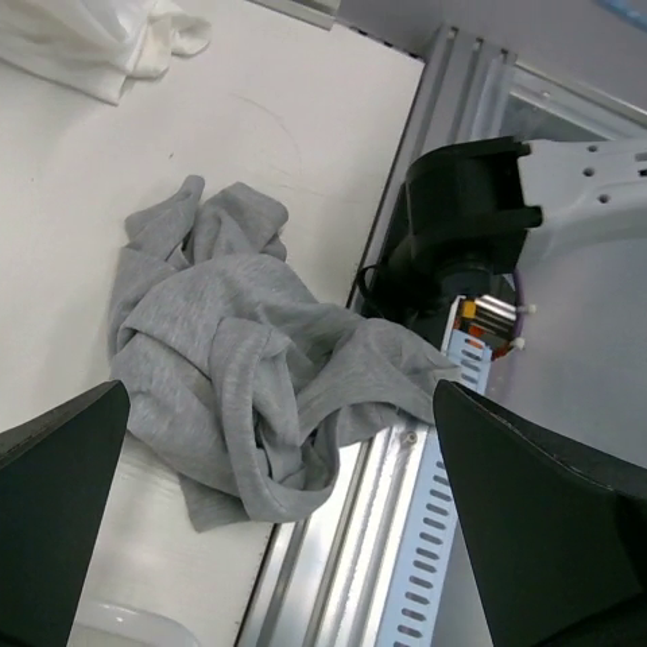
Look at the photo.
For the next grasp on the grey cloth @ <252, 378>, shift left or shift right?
left
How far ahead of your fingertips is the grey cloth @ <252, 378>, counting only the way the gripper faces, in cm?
9.2
